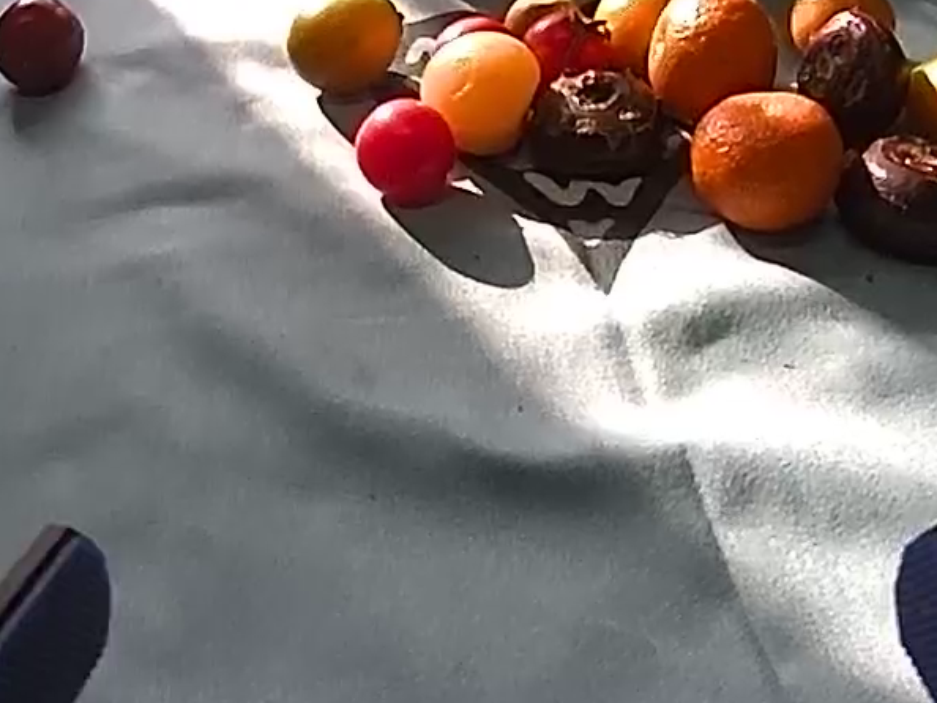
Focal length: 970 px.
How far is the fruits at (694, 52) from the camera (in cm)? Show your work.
Actual span ~ 4.4 cm
Opposite edges: (647, 75), (769, 17)
Span in pixels = sqrt((769 - 647)**2 + (75 - 17)**2) = 135 px
Distance from the camera = focal length * actual span / span in pixels = 970 * 4.4 / 135 = 31.6 cm
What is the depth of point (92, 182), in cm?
31.7
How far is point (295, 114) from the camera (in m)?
0.341
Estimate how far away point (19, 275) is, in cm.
28.3
